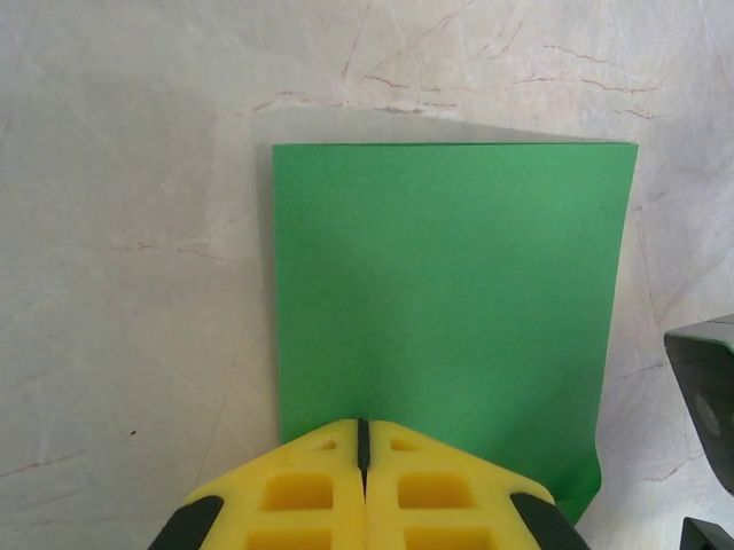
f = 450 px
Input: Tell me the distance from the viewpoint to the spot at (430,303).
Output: Somewhere near 9.4 cm.
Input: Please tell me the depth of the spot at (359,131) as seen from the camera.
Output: Close to 8.0 cm.
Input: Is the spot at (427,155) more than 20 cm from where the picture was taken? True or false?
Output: false
